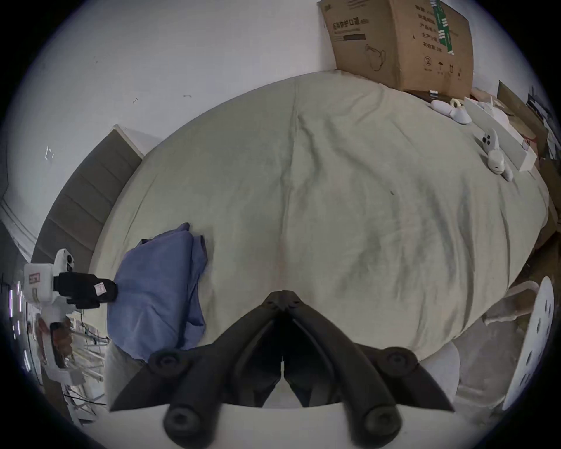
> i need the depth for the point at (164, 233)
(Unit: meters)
0.261 m
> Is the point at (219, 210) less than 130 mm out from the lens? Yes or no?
no
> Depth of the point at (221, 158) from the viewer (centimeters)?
33.8 cm
